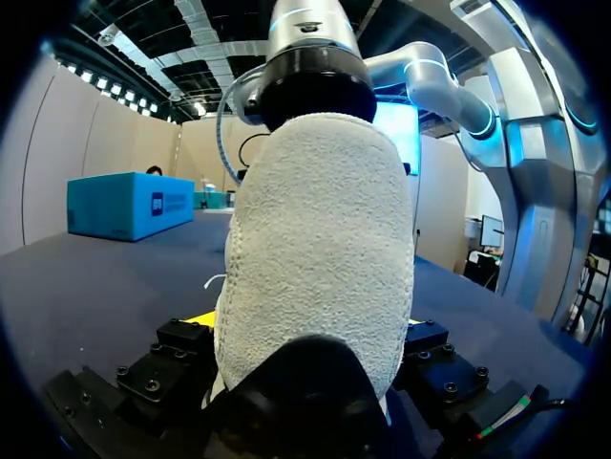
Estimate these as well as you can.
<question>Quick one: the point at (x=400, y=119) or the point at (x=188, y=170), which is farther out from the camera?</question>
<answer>point at (x=188, y=170)</answer>
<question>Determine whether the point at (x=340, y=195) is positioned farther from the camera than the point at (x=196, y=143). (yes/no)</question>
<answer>no</answer>
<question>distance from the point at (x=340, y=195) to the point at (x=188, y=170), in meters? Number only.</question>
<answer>2.80</answer>
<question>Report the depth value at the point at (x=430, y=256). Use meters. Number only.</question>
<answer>2.24</answer>
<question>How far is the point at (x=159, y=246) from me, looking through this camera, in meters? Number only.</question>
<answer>0.31</answer>
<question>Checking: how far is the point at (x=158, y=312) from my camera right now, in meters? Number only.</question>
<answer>0.13</answer>
